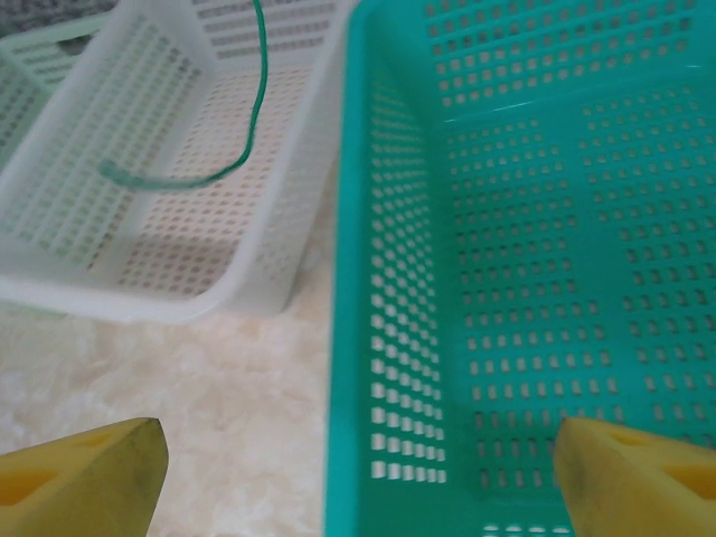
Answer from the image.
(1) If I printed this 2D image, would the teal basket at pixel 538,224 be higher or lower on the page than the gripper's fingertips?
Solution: In the 2D image, the teal basket at pixel 538,224 appears higher than the gripper's fingertips.
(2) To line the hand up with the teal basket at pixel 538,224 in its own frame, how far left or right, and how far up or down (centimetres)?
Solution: Shift 11.9 centimetres to the right and 2.5 centimetres down.
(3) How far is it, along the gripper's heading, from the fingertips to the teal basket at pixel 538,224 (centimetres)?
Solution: Close to 20.6 centimetres.
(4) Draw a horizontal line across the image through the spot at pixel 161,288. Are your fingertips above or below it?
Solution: The fingertips appear below the spot at pixel 161,288 in the image.
